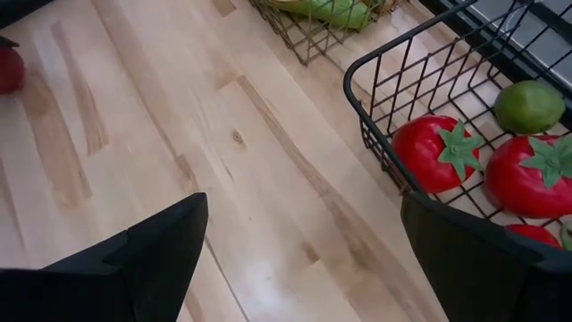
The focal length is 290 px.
the small green lime forward distance from tips along the tool axis: 15.9 cm
the small green lime sideways distance from gripper: right 20.6 cm
